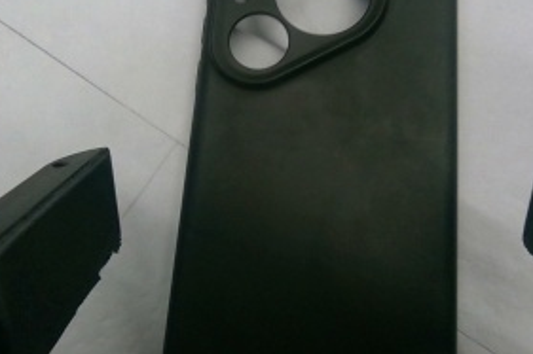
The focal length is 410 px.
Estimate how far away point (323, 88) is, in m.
0.12
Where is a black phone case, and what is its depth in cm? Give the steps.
Pixel: (327, 150)
Opposite edges: (190, 141), (456, 141)
Apparent size = 456 − 190 = 266 px
Actual size ≈ 7.7 cm
Distance from the camera = focal length × actual size / apparent size = 410 × 7.7 / 266 = 11.9 cm
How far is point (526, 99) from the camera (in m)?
0.13
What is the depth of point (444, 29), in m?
0.13
